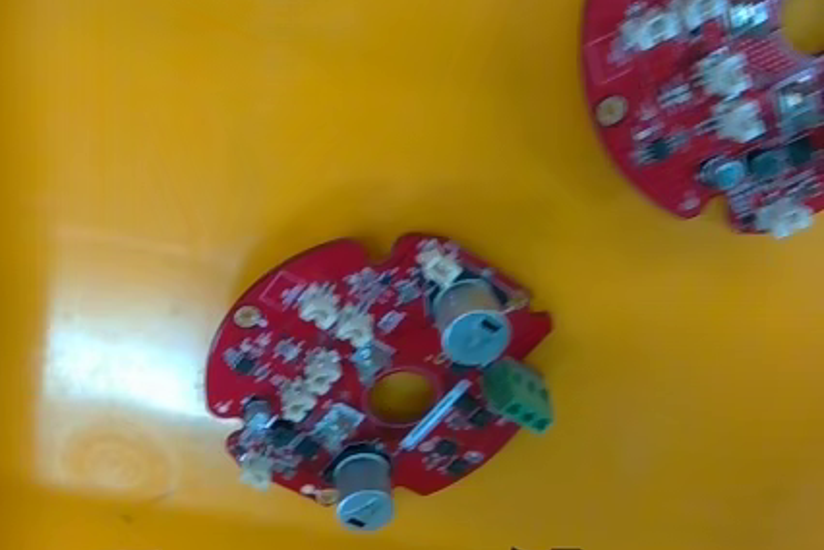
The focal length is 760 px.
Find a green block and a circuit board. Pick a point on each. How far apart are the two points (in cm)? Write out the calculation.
Green block: at (509, 388), depth ≈ 19.7 cm
Circuit board: at (687, 66), depth ≈ 16.5 cm
Offset across the image ≈ 8.3 cm
Depth offset = 19.7 - 16.5 = 3.2 cm
Total distance = √(offset across the image² + depth offset²) = √(8.3² + 3.2²) = 8.9 cm
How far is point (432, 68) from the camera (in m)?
0.182
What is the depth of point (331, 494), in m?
0.225
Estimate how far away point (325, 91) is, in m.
0.185
